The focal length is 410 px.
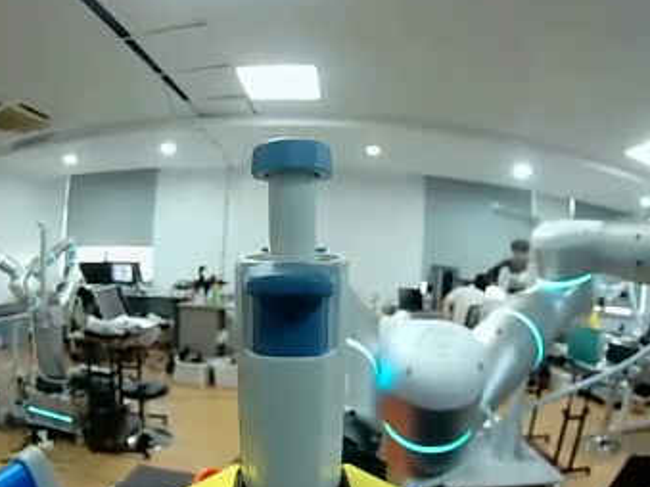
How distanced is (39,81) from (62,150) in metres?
1.80

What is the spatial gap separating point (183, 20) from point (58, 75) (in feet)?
4.06

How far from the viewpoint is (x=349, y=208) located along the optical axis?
213.79 inches

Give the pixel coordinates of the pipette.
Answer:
(288, 357)

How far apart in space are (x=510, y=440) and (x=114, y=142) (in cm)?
462.6

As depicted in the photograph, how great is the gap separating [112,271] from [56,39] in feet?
12.63

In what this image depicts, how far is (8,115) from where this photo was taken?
113.62 inches

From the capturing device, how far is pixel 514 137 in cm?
378.1

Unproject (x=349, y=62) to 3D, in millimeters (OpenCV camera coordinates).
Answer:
(197, -1307, 2719)

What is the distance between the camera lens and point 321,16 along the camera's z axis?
2.13 metres

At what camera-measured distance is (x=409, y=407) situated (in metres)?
0.34

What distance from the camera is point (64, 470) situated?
1632 mm

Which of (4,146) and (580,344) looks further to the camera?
(4,146)

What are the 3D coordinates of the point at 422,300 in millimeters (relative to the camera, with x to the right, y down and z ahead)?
(1276, 707, 5165)

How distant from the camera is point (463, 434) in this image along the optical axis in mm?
355

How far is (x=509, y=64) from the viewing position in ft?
7.88

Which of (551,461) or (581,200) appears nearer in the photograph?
(551,461)

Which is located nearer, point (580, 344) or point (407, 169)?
point (580, 344)
